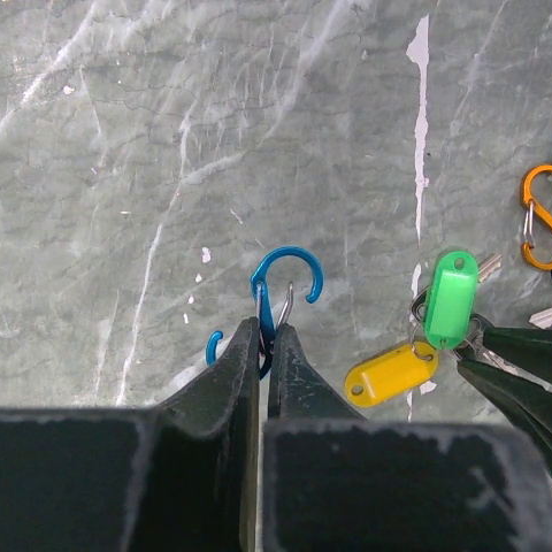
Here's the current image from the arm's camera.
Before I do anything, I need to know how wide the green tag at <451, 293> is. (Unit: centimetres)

approx. 2.2 cm

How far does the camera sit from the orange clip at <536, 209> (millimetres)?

approx. 217 mm

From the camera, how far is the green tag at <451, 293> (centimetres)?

approx. 21.7 cm

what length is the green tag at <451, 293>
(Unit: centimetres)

approx. 4.9 cm

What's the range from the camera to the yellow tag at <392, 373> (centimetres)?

approx. 22.1 cm

